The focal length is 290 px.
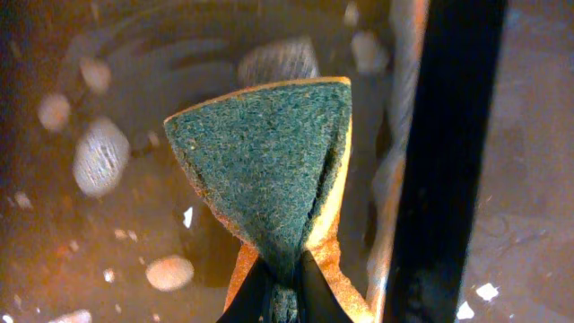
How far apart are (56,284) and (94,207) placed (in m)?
0.034

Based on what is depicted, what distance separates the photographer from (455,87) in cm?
10.6

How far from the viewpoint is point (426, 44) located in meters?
0.121

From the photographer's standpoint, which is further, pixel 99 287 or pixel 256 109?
pixel 99 287

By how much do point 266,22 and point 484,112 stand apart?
8.6cm

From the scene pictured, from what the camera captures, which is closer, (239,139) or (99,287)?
(239,139)

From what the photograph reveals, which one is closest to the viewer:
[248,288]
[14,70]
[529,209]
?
[248,288]

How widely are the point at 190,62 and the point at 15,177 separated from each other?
0.257 feet

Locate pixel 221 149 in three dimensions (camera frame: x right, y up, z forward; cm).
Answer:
(-1.9, 0.4, 8.4)

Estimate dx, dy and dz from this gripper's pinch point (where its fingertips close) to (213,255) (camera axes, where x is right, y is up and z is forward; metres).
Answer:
(-0.030, -0.005, 0.025)

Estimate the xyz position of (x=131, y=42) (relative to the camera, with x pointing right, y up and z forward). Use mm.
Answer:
(-60, 46, 111)

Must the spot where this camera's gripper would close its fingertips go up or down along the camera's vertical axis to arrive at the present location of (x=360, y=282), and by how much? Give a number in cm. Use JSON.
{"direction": "down", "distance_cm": 2.0}

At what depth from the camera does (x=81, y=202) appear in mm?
112

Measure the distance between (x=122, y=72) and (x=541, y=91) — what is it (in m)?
0.188

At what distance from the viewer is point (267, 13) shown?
11.7 centimetres

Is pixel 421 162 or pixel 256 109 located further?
pixel 421 162

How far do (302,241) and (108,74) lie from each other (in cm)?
9.6

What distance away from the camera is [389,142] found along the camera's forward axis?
126 millimetres

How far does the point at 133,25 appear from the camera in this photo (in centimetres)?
11.0

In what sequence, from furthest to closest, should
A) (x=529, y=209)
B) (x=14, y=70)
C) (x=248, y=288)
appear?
(x=529, y=209) → (x=14, y=70) → (x=248, y=288)

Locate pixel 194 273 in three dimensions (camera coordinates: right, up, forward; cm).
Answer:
(-3.9, -4.6, 11.9)

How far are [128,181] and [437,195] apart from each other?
0.120 m

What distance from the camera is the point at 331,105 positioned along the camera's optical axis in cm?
8.6

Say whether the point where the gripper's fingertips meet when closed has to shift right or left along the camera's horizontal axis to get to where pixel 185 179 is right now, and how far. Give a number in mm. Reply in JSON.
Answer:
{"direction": "left", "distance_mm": 40}

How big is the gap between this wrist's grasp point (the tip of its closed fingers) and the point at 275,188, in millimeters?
30

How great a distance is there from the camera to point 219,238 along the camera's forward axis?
12.0cm

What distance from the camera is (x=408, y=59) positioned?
0.123 metres
